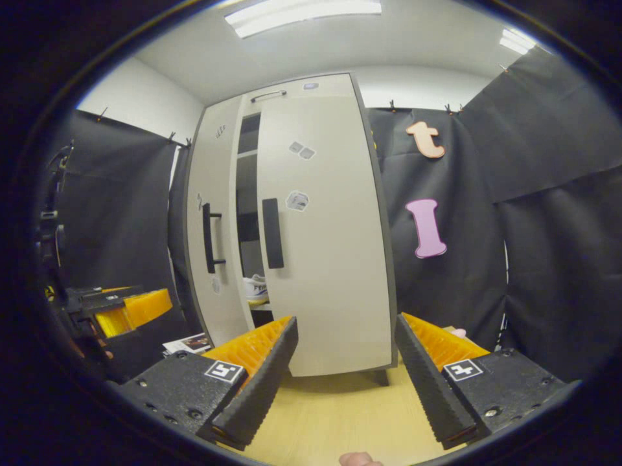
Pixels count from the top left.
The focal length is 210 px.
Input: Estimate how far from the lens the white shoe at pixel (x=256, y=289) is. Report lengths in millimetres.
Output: approx. 489 millimetres
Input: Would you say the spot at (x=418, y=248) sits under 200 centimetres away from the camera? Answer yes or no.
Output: yes
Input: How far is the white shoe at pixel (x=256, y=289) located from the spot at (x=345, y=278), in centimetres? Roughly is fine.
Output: approx. 23 centimetres
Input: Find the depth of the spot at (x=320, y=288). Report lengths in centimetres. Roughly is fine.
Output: approx. 41 centimetres
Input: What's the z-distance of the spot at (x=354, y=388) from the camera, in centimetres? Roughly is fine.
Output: approx. 43 centimetres
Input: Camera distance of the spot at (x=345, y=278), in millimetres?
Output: approx. 412 millimetres
